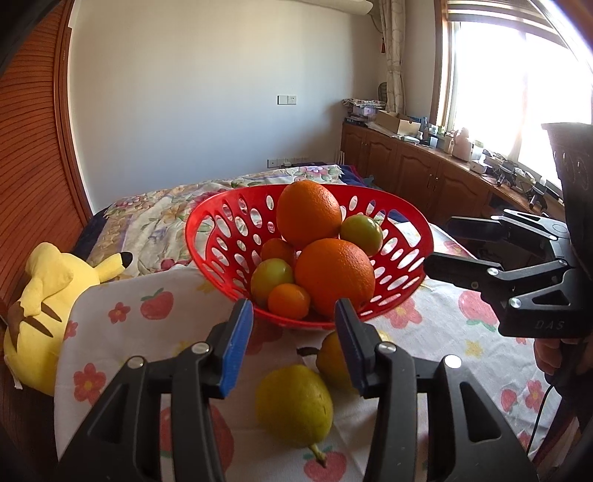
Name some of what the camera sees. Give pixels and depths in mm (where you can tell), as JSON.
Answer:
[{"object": "red slotted basket", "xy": [230, 197], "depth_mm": 268}, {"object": "yellow plush toy", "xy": [41, 297]}, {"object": "flowered quilt", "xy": [156, 219], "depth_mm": 879}]

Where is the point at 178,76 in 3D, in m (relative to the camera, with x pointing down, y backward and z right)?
(-1.304, -1.225, -0.902)

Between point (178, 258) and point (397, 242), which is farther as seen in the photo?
point (178, 258)

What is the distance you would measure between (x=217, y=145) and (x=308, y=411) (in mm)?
1977

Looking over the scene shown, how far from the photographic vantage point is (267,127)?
70.21 inches

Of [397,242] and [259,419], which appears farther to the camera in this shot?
[397,242]

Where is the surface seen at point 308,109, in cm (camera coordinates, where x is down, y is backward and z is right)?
(-122.9, -179.7, 12.6)

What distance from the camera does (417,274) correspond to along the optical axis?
7.01 inches

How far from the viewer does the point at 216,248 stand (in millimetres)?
234

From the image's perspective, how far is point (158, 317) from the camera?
22.3 cm

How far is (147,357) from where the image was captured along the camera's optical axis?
0.590ft

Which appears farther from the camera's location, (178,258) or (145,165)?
(145,165)

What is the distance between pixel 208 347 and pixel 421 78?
2.209 meters

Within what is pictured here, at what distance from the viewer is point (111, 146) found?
1295 millimetres

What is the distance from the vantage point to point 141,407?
1.74 inches

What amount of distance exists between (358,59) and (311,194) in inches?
89.43

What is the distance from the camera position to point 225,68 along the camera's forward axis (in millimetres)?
1331

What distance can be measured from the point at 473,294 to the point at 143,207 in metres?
1.235
